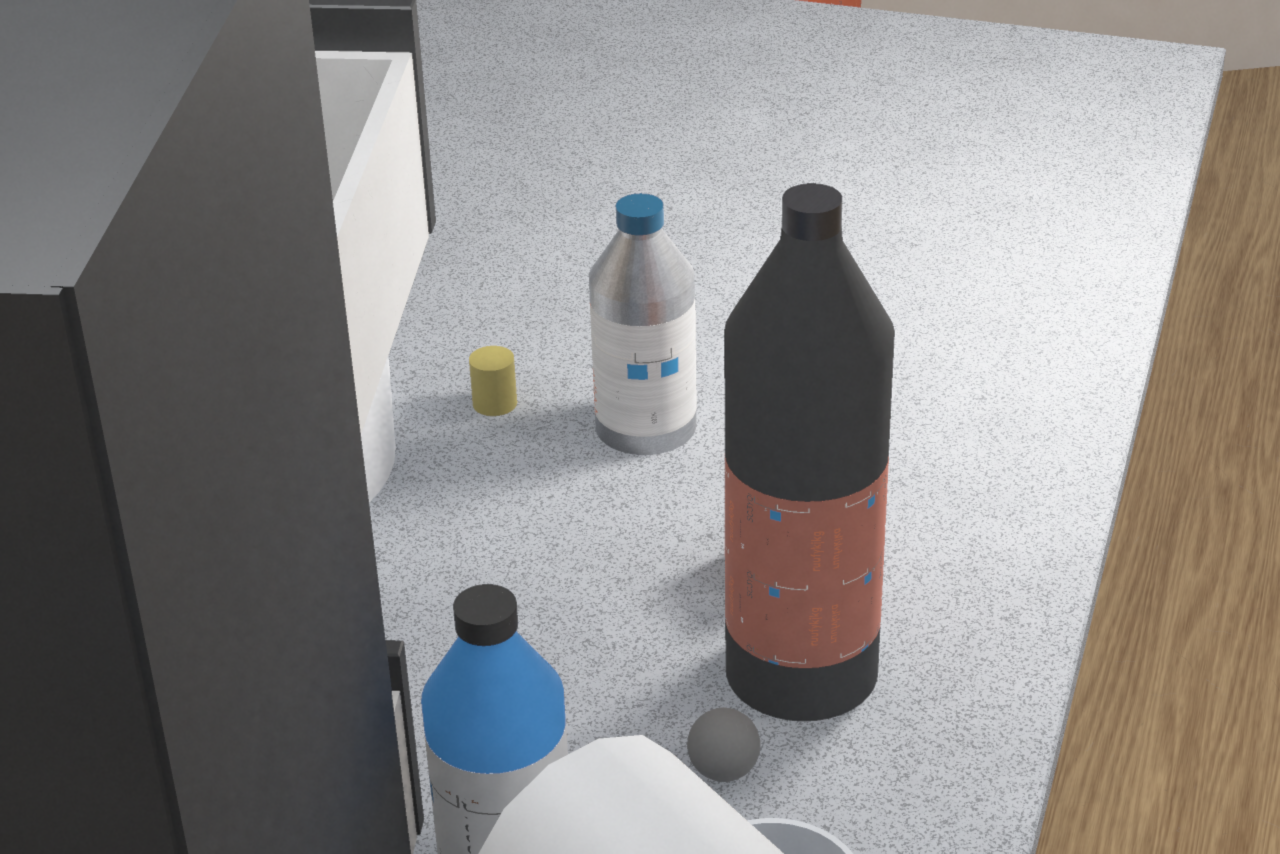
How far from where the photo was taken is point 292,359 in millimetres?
835

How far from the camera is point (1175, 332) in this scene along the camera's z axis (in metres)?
3.11

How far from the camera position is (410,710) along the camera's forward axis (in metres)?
1.14

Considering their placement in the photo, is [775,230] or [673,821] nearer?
[673,821]

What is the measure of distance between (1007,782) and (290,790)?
49.0 centimetres

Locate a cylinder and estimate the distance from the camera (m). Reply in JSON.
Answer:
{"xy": [493, 380], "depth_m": 1.487}

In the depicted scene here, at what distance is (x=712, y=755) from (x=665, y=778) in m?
0.56

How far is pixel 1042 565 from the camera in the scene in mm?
1362

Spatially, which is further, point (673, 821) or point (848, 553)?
point (848, 553)

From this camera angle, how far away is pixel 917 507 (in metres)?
1.41

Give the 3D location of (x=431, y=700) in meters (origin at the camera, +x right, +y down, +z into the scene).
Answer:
(-0.100, 0.131, 1.072)

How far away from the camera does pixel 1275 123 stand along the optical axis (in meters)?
3.60

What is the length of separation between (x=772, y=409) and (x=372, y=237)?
0.774ft

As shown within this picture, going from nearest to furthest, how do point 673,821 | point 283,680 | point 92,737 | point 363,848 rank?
point 673,821
point 92,737
point 283,680
point 363,848

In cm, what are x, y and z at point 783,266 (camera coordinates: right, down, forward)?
(7.2, -8.0, 111.8)

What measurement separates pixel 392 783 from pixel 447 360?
0.55 meters

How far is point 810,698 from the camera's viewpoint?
1.25 meters

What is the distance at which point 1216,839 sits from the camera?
2.33m
